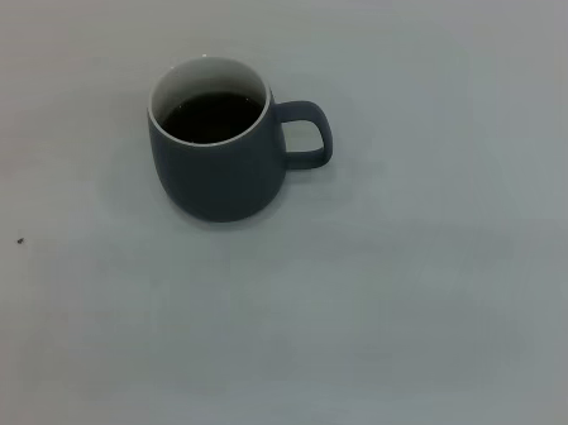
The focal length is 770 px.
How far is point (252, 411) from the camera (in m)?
0.487
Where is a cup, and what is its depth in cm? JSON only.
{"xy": [215, 147], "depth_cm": 48.1}
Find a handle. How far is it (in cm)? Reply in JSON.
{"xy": [309, 137], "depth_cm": 59.2}
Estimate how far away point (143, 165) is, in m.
0.579
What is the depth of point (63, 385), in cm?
49.5
